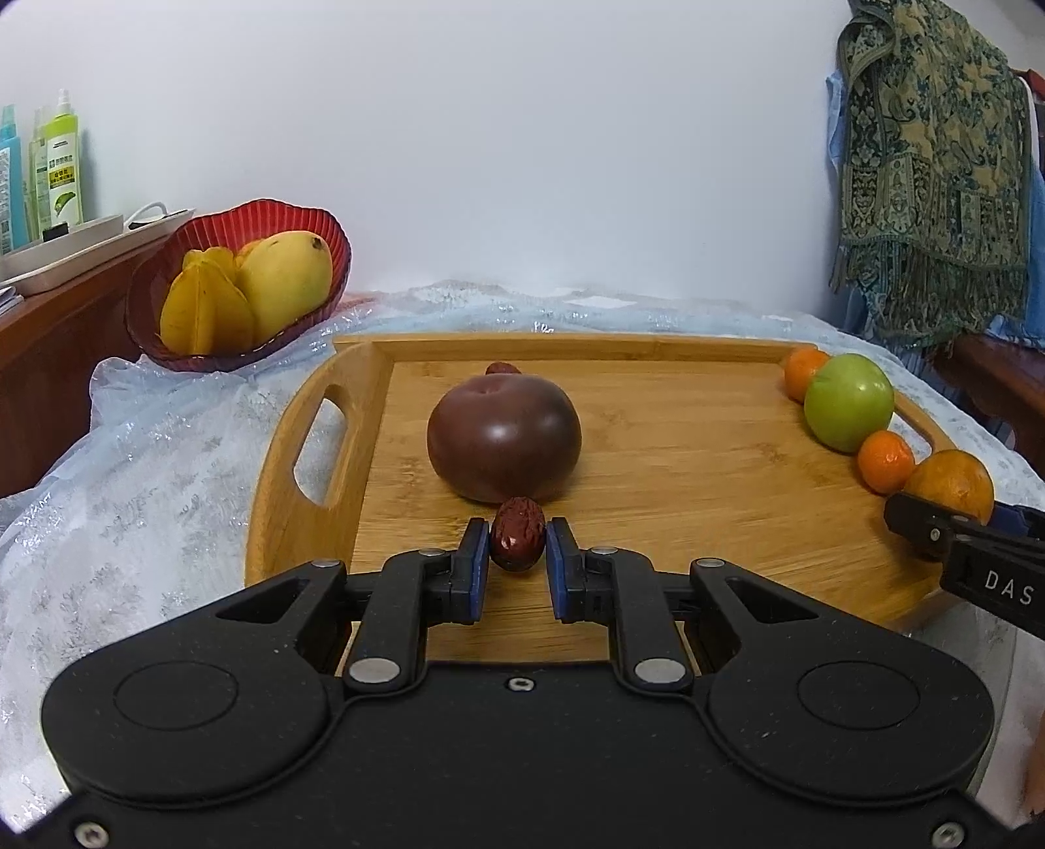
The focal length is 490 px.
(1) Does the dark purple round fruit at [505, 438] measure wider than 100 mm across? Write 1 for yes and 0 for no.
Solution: 0
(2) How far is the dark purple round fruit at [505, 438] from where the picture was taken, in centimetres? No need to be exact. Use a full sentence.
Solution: Looking through the camera, the dark purple round fruit at [505, 438] is about 19 cm away.
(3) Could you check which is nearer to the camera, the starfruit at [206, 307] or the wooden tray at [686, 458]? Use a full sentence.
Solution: Looking at the starfruit at [206, 307] and the wooden tray at [686, 458], what sits nearer the lens is the wooden tray.
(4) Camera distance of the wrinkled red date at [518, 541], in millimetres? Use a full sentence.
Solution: The camera is separated from the wrinkled red date at [518, 541] by 150 mm.
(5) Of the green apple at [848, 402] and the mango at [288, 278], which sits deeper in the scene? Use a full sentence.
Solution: Of the pair the green apple at [848, 402] and the mango at [288, 278], the one farther out is the mango.
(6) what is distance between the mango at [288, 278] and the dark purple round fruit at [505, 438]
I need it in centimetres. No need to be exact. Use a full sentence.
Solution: In the real scene, the mango at [288, 278] and the dark purple round fruit at [505, 438] are separated by 25 cm, point to point.
